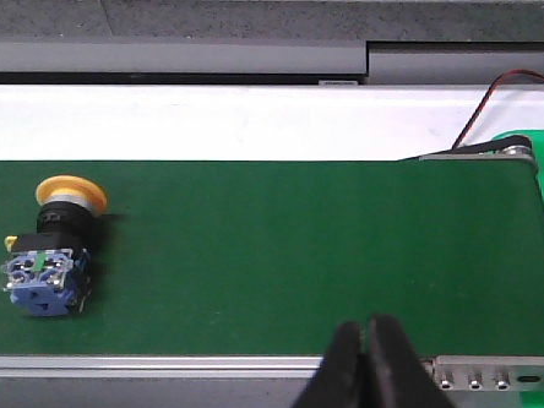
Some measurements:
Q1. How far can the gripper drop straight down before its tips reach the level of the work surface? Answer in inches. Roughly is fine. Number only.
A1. 9

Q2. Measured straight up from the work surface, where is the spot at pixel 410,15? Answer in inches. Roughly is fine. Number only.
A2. 3

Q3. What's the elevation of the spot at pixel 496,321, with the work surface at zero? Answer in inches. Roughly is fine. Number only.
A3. 3

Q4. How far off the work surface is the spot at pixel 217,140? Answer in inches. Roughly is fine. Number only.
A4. 0

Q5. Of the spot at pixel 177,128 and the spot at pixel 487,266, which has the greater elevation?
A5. spot at pixel 487,266

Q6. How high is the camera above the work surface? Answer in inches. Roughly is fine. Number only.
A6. 13

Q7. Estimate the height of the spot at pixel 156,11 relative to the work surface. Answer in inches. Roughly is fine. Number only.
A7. 3

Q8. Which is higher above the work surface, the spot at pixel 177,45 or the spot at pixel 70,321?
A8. spot at pixel 70,321

